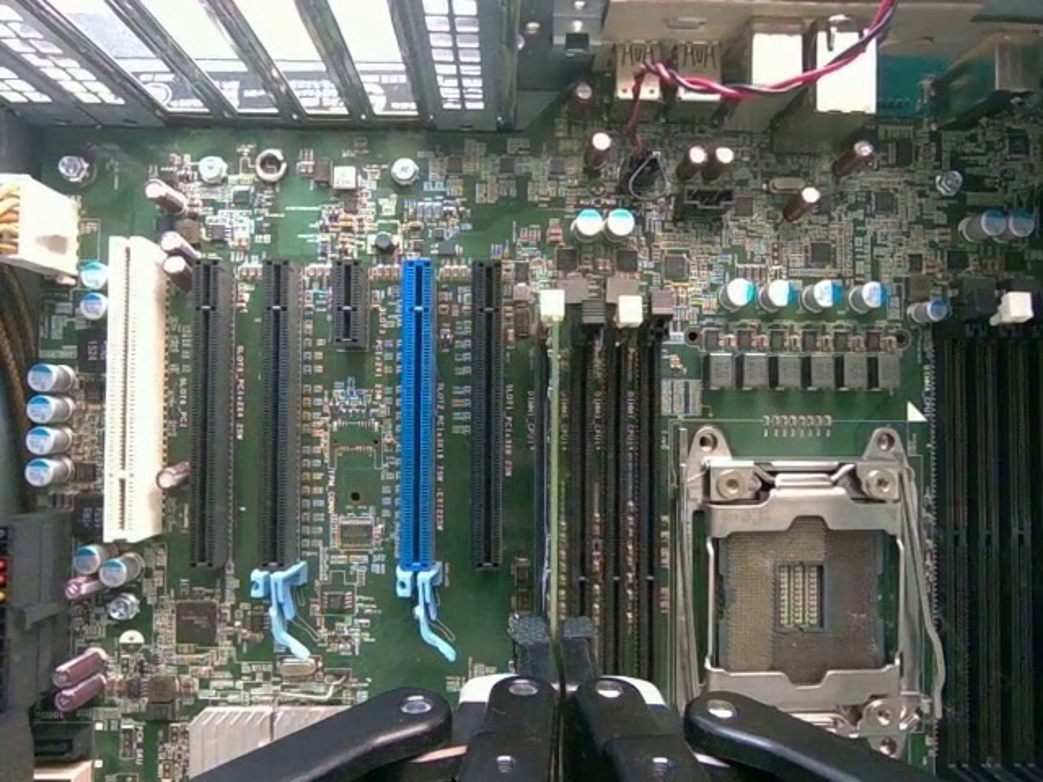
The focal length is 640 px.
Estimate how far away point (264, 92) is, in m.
0.18
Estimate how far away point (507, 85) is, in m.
0.17
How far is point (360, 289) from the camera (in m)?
0.19
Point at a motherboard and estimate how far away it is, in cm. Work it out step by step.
Position in the image: (418, 395)
Edges: (42, 448), (952, 433)
Apparent size = sqrt((952 - 42)**2 + (448 - 433)**2) = 910 px
Physical size ~ 27.8 cm
Depth = focal length * physical size / apparent size = 640 * 27.8 / 910 = 19.6 cm
